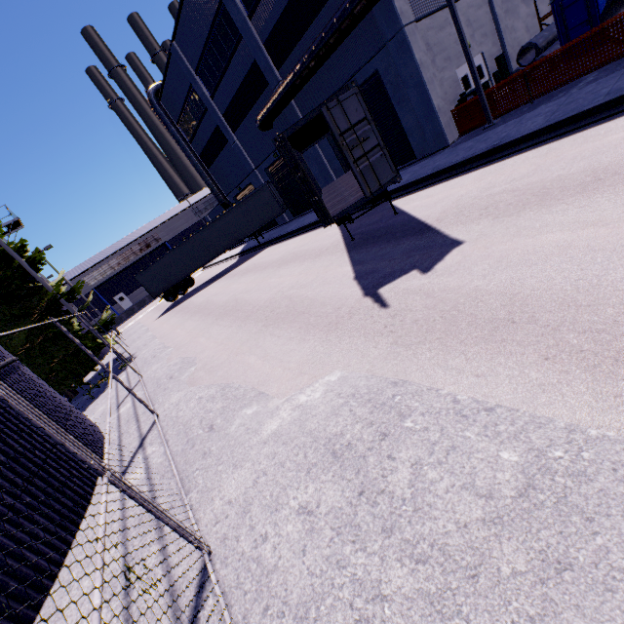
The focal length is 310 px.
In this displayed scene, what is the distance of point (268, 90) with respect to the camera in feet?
65.2

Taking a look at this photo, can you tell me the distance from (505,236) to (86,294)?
54135mm

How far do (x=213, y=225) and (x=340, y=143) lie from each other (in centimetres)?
1921

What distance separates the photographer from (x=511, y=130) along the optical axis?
10172mm

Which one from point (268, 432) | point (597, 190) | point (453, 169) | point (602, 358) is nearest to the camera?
point (602, 358)

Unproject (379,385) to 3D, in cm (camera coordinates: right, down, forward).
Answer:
(90, 98, 416)

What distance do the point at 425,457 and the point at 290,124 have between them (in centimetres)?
2246

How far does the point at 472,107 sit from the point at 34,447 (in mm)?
18470

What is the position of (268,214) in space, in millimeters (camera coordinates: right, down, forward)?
(-3283, -7415, 23609)

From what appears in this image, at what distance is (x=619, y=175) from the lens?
202 inches

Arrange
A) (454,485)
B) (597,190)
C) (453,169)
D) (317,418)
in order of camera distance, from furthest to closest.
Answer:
(453,169)
(597,190)
(317,418)
(454,485)

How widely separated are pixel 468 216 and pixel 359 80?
12.7 metres

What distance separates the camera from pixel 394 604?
220 cm

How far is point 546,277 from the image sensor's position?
416 centimetres

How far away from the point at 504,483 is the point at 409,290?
3963 millimetres

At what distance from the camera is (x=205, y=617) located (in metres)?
2.88

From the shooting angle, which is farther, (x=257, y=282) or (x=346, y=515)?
(x=257, y=282)

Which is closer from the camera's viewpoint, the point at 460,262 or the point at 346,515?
the point at 346,515

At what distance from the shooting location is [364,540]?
2646 mm

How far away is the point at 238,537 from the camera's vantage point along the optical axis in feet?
11.1

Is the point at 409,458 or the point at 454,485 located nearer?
the point at 454,485

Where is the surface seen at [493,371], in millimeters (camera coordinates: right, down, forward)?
(1999, 659, 3430)

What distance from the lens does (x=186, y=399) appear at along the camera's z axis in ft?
24.8
